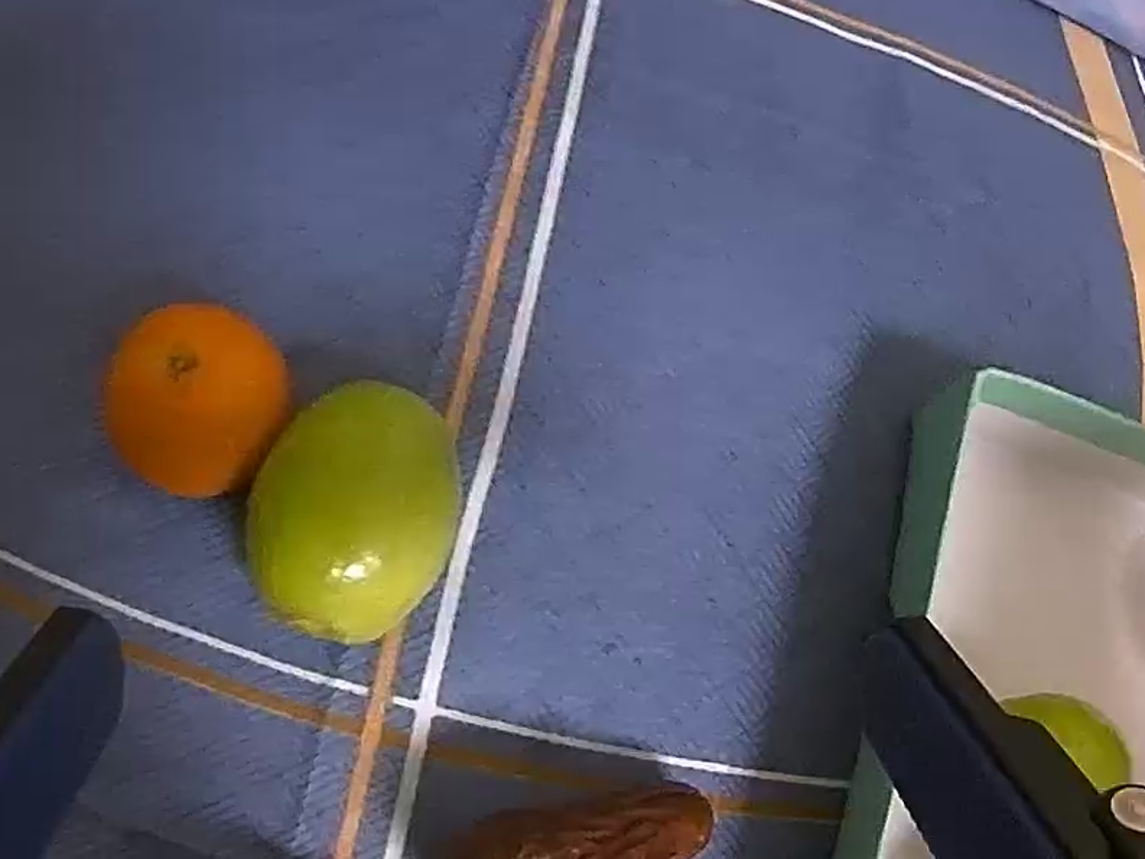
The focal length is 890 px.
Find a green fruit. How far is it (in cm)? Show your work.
Position in the image: (351, 521)
Endpoints: (301, 629), (408, 392)
Size in the image = sqrt((408 - 301)^2 + (629 - 392)^2) = 260 px
Physical size: about 4.8 cm
Depth = focal length * physical size / size in the image = 890 * 4.8 / 260 = 16.4 cm
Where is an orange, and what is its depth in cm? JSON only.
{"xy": [198, 390], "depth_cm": 15.9}
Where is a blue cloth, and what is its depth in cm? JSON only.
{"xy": [800, 169], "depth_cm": 22.9}
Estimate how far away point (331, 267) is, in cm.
20.1
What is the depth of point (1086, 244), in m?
0.233
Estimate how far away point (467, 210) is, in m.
0.211
